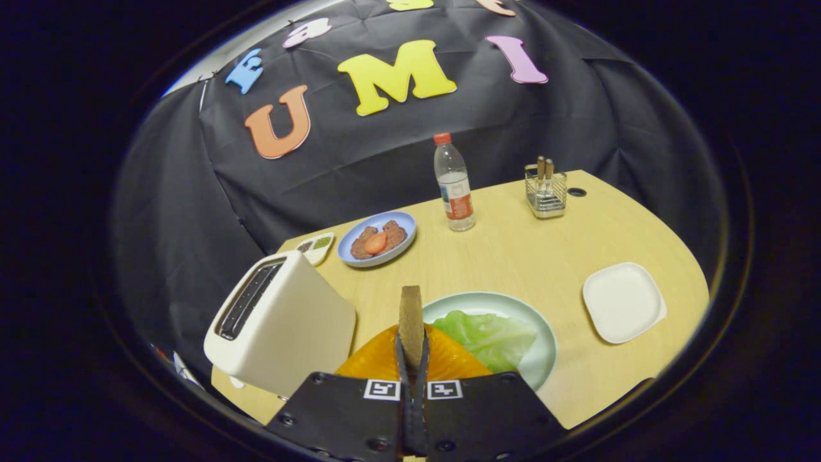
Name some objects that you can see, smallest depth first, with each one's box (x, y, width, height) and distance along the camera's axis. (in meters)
light green plate: [423, 292, 135, 99], 0.153 m
green lettuce leaf: [432, 311, 104, 62], 0.193 m
clear plastic bottle: [434, 133, 41, 98], 0.378 m
metal wire basket: [525, 164, 42, 54], 0.385 m
tomato slice: [364, 232, 23, 23], 0.467 m
brown meat patty: [351, 227, 27, 33], 0.480 m
brown meat patty: [377, 220, 30, 35], 0.490 m
white square plate: [295, 232, 40, 34], 0.528 m
blue plate: [337, 211, 79, 57], 0.538 m

